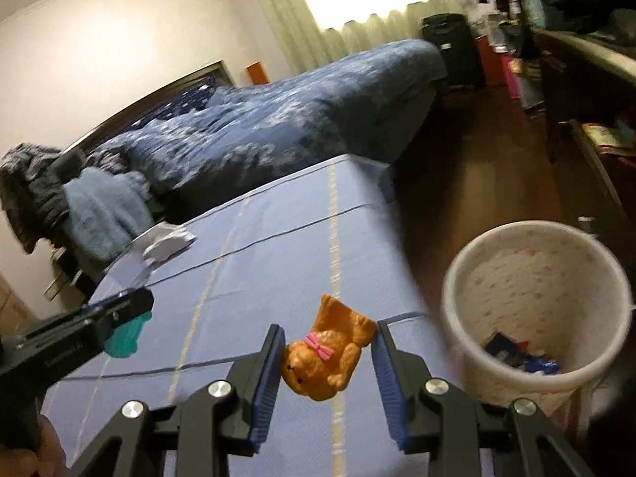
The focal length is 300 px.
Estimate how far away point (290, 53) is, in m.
2.96
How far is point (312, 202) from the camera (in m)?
0.39
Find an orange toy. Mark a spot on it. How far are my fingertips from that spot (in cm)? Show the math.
Where the fingertips would meet: pixel (332, 337), depth ≈ 12.9 cm
Orange toy: pixel (318, 366), depth ≈ 10.3 cm
Forward = object depth − fingertip depth = 10.3 − 12.9 = -2.6 cm
Right of the fingertips ≈ -0.5 cm
Down from the fingertips ≈ 0.3 cm
Total distance = √(forward² + right² + down²) = √((-2.6)² + (-0.5)² + 0.3²) = 2.7 cm
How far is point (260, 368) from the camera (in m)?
0.09
